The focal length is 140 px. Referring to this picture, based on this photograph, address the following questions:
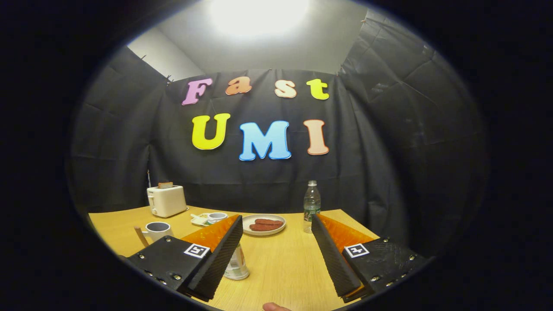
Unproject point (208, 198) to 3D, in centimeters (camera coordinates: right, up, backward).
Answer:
(-46.7, -28.2, -83.4)

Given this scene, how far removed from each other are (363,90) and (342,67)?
47.7 cm

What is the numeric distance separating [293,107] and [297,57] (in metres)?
0.924

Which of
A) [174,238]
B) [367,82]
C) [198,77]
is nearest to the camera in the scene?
[174,238]

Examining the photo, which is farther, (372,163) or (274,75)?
(274,75)

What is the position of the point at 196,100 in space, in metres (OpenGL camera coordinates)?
(-0.652, 0.558, -0.901)

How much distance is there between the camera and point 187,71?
3.799 ft

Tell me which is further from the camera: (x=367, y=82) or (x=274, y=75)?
(x=274, y=75)

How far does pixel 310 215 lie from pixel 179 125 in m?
1.104

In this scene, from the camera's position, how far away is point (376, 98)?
0.716 metres

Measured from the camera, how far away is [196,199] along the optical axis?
2.711ft

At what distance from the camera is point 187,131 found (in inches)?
34.28

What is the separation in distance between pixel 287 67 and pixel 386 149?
1278 millimetres

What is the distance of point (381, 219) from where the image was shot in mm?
682

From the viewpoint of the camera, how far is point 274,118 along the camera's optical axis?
922mm

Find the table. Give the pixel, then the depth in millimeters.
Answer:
[281,263], 269 millimeters

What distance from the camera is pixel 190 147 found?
86.2 centimetres

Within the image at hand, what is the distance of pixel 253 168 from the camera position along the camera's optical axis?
0.878 m
